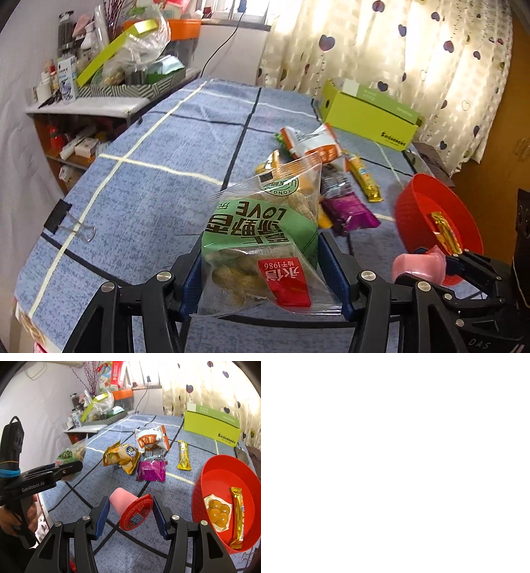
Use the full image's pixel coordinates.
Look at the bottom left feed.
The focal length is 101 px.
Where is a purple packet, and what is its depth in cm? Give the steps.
Position in the image: (151, 471)
Edges: (137, 470), (165, 471)
Size in the image = sqrt((165 - 137)^2 + (471 - 470)^2) = 28 px
True size: about 5.8 cm
Distance from the camera = focal length * true size / size in the image = 101 * 5.8 / 28 = 20.9 cm
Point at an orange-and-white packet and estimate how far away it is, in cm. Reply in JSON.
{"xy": [151, 439], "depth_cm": 24.1}
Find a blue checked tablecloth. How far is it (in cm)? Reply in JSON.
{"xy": [114, 429], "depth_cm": 46.7}
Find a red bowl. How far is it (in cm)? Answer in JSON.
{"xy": [212, 465], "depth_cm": 17.8}
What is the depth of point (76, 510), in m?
0.19
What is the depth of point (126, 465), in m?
0.23
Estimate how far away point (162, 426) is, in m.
0.27
